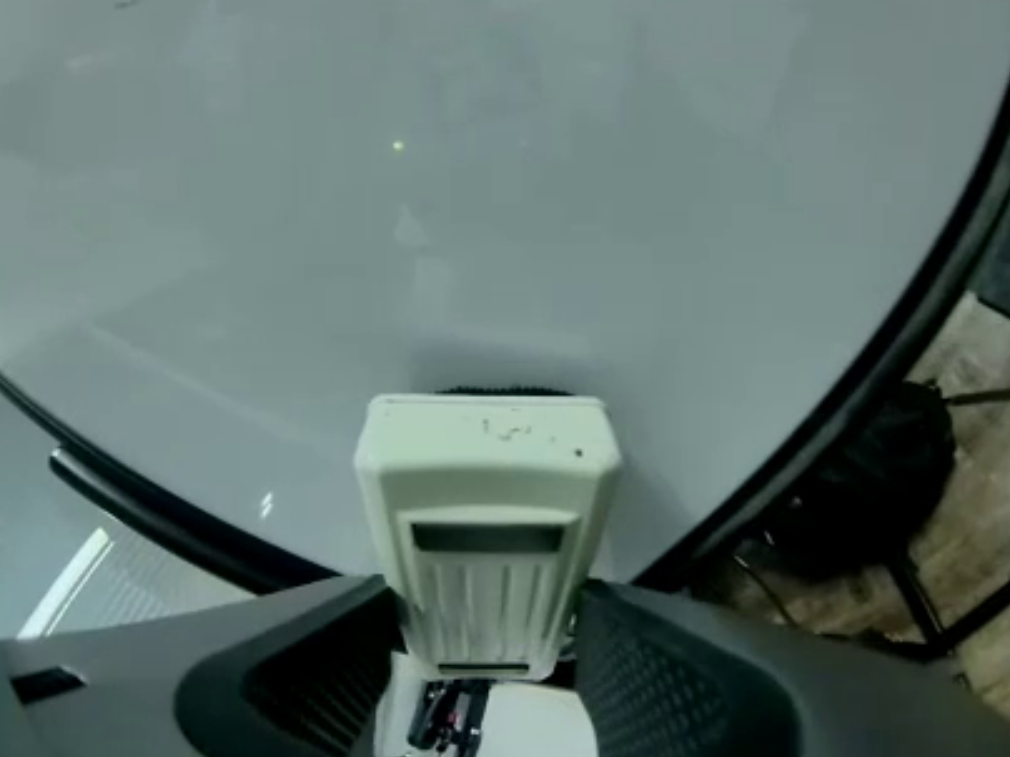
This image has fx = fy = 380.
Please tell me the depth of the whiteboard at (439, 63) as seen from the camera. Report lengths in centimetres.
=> 5.8 cm
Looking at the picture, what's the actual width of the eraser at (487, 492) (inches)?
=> 1.9 in
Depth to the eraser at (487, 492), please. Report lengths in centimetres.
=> 7.1 cm
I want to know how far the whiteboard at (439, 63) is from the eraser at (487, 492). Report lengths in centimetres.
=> 8.4 cm
